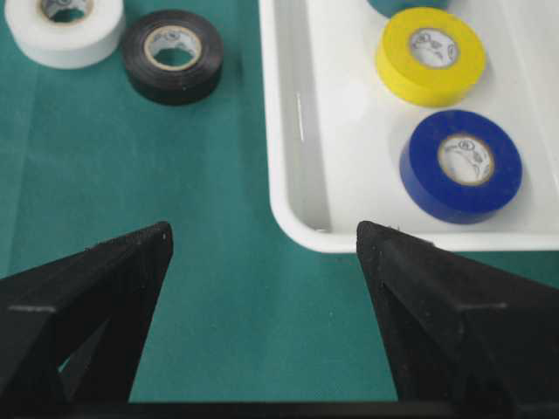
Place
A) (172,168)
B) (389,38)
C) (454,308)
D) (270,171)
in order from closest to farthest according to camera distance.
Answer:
(454,308), (270,171), (172,168), (389,38)

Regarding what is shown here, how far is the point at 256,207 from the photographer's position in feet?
1.138

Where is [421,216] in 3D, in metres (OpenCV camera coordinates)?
(0.091, -0.001, 0.358)

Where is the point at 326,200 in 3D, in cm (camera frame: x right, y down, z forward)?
(3.1, -1.1, 35.5)

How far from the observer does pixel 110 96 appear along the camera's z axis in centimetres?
36.8

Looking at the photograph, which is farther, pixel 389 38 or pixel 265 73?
pixel 389 38

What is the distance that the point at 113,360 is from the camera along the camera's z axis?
0.121 metres

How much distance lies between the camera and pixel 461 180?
0.357 metres

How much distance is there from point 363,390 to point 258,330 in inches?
2.58

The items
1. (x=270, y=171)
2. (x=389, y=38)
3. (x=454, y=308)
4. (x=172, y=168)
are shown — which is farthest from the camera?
(x=389, y=38)

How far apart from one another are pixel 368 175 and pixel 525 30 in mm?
183

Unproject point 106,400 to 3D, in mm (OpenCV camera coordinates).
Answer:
(-34, 37, 114)

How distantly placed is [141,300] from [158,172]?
0.225 meters

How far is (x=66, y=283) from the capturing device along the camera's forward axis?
0.333 feet

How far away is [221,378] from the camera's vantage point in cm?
30.2

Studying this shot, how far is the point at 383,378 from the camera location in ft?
1.023

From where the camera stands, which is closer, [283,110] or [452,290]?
[452,290]

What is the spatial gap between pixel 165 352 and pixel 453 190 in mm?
194

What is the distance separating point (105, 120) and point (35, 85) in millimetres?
53

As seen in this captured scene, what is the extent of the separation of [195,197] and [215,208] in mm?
14

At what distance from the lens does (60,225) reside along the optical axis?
1.073ft

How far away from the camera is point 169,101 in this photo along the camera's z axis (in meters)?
0.368

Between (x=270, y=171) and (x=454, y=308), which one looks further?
(x=270, y=171)
